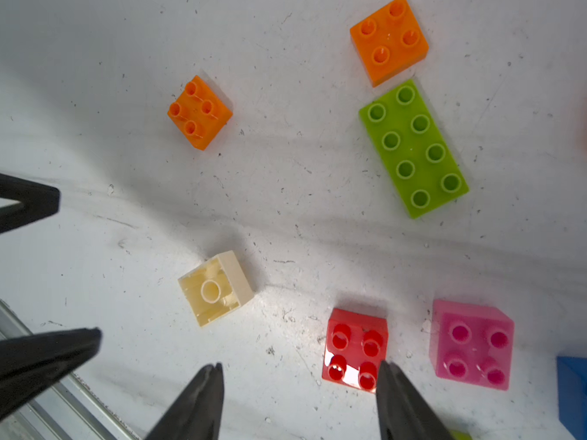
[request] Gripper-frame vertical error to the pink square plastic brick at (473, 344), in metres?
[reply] down by 0.027 m
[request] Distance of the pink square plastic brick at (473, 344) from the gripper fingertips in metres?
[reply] 0.094 m
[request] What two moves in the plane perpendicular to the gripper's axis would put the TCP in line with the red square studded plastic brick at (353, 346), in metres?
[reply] right by 0.028 m, then down by 0.039 m
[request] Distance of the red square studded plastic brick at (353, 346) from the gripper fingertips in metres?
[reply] 0.067 m
